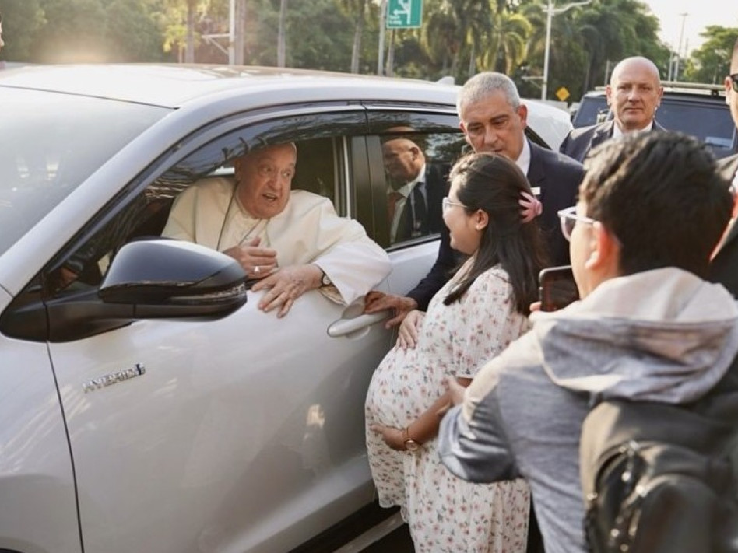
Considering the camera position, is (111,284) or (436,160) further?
(436,160)

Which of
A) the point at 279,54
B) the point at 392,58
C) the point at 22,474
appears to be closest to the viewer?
the point at 22,474

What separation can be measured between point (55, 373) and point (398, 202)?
161 cm

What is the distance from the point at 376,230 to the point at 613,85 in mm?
3066

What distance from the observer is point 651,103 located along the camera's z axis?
210 inches

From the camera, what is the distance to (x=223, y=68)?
9.92 ft

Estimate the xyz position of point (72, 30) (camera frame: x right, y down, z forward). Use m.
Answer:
(-14.21, -11.80, 42.15)

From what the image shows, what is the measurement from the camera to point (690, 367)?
117 centimetres

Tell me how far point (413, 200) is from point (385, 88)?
43 centimetres

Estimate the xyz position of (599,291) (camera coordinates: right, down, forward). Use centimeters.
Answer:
(33, 2, 125)

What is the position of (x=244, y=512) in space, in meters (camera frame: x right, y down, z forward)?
(-0.33, 0.62, 2.31)

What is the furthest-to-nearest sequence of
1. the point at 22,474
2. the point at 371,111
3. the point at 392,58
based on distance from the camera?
the point at 392,58
the point at 371,111
the point at 22,474

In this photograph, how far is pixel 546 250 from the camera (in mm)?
2618

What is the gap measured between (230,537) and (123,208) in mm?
896

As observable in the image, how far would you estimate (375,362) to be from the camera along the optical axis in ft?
8.99

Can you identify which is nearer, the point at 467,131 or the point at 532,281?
the point at 532,281

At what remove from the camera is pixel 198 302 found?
6.41 feet

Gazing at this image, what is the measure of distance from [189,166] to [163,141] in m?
0.11

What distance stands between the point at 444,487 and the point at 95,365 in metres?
1.14

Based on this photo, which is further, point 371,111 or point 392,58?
point 392,58

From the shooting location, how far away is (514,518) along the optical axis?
262 centimetres

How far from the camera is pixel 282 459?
7.85 feet

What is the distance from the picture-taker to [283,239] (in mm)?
2824
